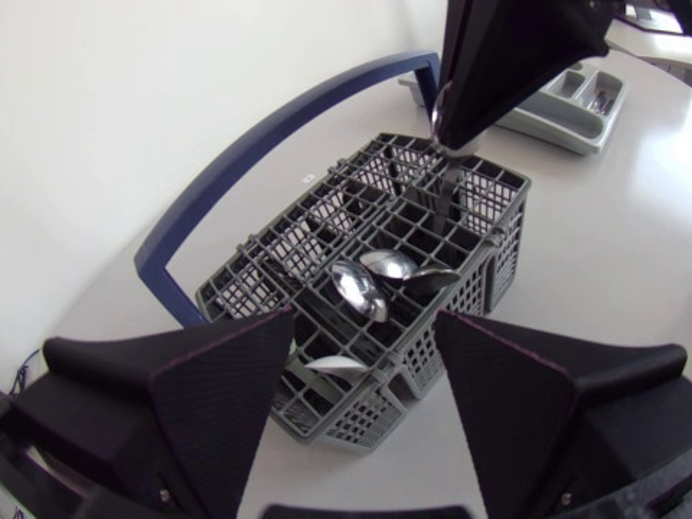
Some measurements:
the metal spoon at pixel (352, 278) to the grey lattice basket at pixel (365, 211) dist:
0.09 meters
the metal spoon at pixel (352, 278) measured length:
0.04 meters
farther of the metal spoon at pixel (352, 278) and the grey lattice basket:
the grey lattice basket
